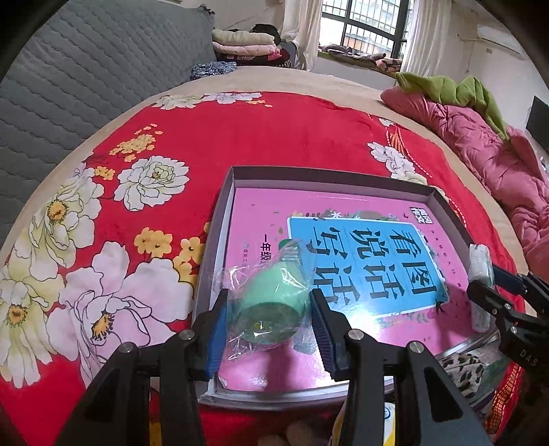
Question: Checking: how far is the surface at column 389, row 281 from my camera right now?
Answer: ~17.0 centimetres

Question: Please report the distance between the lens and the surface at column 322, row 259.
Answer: ~18.3 centimetres

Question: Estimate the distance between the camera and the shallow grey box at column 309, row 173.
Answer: ~23.6 centimetres

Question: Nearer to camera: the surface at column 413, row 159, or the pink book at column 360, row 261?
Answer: The pink book at column 360, row 261

